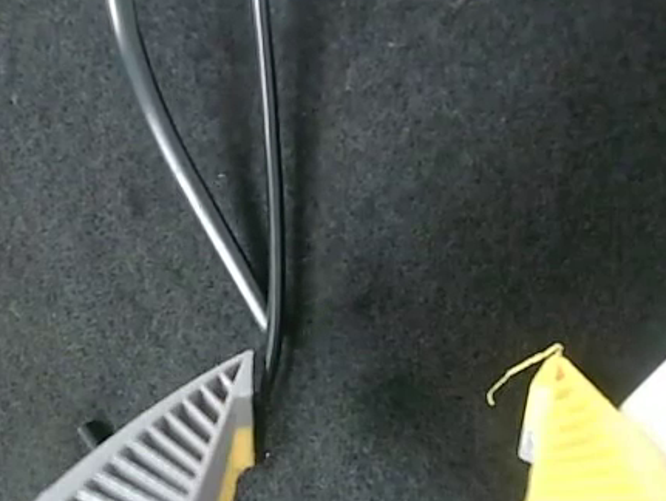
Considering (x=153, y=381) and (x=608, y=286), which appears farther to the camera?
(x=153, y=381)

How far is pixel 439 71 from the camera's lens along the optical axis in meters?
0.137

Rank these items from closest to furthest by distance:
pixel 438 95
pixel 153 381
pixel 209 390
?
pixel 209 390
pixel 438 95
pixel 153 381

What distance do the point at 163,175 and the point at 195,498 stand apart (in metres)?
0.087

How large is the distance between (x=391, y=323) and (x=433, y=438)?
0.077 feet

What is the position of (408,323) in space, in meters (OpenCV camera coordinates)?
(0.015, 0.015, 0.138)

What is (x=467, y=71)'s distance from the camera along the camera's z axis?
135 mm

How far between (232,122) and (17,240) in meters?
0.066

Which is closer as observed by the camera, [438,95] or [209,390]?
[209,390]

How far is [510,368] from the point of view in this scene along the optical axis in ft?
0.429

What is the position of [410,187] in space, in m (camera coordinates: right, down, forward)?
(0.015, -0.012, 0.138)

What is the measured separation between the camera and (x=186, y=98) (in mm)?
157

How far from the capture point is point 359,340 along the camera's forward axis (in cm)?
14.1

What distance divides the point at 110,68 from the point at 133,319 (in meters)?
0.059

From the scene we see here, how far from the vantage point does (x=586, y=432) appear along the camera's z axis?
0.340 ft

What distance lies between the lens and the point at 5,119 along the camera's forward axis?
176mm

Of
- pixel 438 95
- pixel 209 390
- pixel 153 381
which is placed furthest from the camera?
pixel 153 381

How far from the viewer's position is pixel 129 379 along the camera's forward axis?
0.530 feet

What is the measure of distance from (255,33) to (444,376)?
8.2cm

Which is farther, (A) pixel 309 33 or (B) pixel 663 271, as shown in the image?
(A) pixel 309 33

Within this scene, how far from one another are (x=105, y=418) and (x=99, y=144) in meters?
0.065

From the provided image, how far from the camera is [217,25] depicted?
0.155m

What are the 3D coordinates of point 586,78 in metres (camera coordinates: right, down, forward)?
(0.045, -0.031, 0.128)
